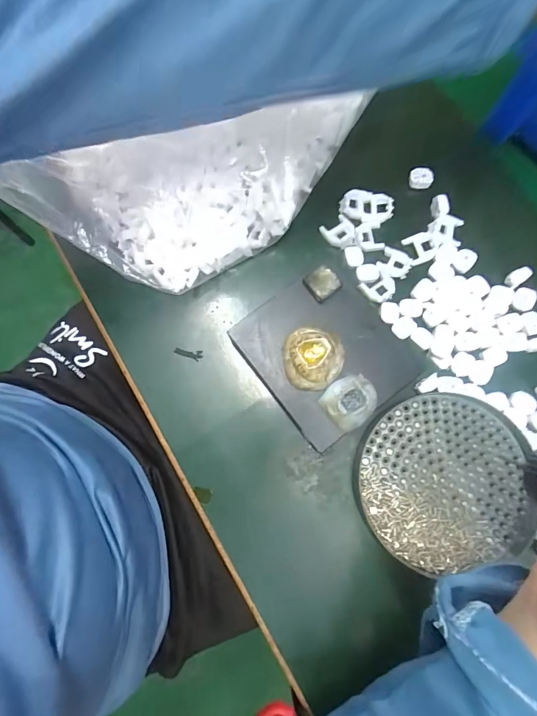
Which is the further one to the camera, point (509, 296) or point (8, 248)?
point (8, 248)

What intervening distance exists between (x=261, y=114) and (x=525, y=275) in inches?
8.61

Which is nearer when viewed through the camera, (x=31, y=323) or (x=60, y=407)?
(x=60, y=407)

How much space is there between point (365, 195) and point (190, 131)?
0.138 metres

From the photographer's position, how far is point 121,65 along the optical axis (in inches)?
6.38

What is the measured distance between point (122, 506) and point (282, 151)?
0.345 metres

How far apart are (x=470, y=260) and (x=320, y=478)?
19.4cm

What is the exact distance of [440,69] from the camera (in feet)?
0.686

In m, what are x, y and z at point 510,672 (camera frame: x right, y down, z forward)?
(0.090, 0.116, 0.141)

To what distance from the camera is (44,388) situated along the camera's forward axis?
44.8 cm

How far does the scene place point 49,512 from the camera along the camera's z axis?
0.302 meters

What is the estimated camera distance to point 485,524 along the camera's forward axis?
24.8 cm

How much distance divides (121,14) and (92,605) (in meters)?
0.361

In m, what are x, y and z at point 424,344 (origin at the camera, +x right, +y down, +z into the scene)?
(0.113, -0.010, 0.275)

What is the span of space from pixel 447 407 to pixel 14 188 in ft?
1.105

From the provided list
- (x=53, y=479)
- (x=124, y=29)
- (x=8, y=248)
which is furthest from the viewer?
(x=8, y=248)

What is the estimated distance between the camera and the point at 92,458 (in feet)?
1.221

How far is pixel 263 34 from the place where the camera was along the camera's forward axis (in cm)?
17.1

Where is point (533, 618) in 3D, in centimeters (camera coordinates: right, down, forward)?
(9.9, 9.7, 14.1)

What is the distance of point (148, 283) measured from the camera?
0.939ft

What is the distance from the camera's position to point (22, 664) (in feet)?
0.756

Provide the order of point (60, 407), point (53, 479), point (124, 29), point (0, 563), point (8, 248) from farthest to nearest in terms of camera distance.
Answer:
point (8, 248) → point (60, 407) → point (53, 479) → point (0, 563) → point (124, 29)

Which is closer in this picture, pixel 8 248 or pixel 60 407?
pixel 60 407
